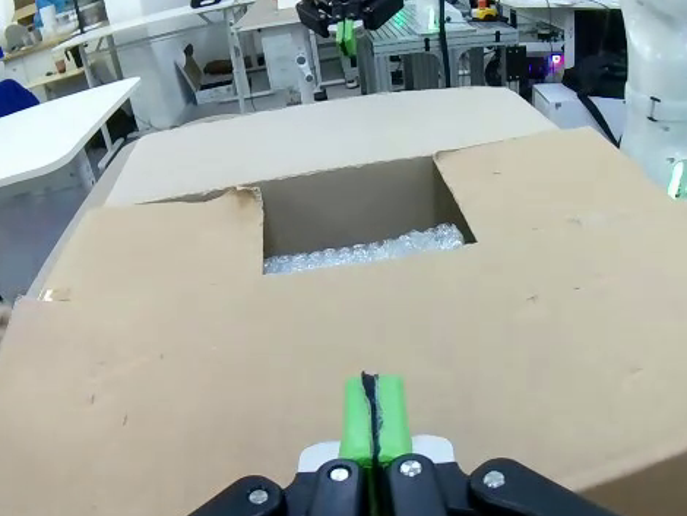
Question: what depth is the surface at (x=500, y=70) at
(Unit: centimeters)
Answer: 211.7 centimeters.

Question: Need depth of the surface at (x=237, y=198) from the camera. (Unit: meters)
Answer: 0.325 meters.

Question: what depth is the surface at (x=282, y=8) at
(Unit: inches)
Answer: The camera is 81.6 inches from the surface at (x=282, y=8).

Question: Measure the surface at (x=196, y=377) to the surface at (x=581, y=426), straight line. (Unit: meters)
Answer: Just about 0.136 meters.

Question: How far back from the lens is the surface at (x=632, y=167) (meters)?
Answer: It's roughly 0.294 meters from the lens.

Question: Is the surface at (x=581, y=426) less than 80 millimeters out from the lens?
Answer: Nope

